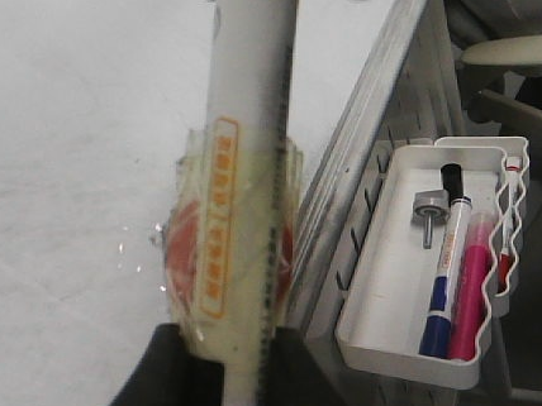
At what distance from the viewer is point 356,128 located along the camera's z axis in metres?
0.319

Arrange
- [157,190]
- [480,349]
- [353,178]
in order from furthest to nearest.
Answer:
[480,349], [353,178], [157,190]

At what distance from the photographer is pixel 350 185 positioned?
11.53 inches

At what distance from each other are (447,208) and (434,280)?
0.214ft

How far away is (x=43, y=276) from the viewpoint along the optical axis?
0.655 feet

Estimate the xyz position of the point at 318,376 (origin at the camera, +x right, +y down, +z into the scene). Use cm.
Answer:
(0.7, 2.6, 9.5)

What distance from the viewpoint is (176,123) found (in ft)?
0.828

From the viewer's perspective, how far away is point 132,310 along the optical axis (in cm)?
20.8

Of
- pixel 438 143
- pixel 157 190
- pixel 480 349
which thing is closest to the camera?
pixel 157 190

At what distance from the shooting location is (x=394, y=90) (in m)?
0.351

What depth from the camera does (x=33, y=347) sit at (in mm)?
188

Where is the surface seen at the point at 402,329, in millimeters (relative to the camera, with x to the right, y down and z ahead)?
(86, 83, 421)

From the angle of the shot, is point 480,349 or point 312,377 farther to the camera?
point 480,349

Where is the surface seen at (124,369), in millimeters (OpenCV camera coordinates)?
(-47, 53, 198)

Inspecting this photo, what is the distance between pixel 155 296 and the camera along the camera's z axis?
8.40 inches

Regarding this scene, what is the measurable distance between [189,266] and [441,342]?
323 mm

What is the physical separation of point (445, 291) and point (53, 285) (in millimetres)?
292

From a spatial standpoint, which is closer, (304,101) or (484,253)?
(304,101)

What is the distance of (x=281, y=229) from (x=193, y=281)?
0.055ft

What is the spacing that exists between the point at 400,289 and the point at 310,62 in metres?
0.191

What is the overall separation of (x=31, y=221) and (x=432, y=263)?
0.322 meters

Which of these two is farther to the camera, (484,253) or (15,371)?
(484,253)

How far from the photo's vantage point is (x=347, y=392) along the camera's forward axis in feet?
1.416
